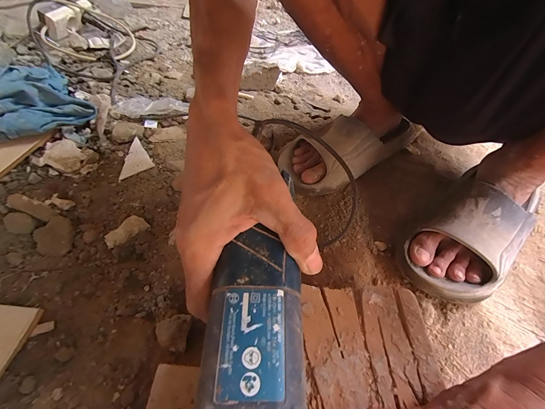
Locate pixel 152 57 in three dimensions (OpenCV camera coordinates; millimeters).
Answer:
(-328, -401, 715)

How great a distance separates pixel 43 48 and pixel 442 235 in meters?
0.991

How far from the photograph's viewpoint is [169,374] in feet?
0.823

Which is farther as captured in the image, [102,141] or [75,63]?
[75,63]

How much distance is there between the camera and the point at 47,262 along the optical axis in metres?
0.326

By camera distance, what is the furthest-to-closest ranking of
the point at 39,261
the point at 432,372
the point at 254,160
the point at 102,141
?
the point at 102,141 > the point at 39,261 > the point at 432,372 > the point at 254,160

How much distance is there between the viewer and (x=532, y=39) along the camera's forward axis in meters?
0.211

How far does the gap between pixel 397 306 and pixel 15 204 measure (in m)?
0.504

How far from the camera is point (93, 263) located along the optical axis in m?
0.335

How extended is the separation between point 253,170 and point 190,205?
48 millimetres

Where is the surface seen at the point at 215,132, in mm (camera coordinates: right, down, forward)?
(-40, -51, 183)

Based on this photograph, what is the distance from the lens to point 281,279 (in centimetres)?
16.9

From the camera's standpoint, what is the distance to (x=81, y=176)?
41.6cm

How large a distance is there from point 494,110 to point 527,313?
26.9 centimetres

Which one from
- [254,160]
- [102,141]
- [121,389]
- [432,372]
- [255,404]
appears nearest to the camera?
[255,404]

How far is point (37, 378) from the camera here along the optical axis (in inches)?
10.06

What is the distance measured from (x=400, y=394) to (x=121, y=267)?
0.331 m

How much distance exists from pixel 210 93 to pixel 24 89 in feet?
1.355

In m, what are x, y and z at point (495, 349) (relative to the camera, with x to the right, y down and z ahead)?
(0.258, 0.168, 0.303)

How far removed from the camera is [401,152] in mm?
524

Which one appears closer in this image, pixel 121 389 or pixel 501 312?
pixel 121 389

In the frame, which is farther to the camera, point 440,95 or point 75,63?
point 75,63

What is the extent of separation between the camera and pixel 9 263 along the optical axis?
0.318m
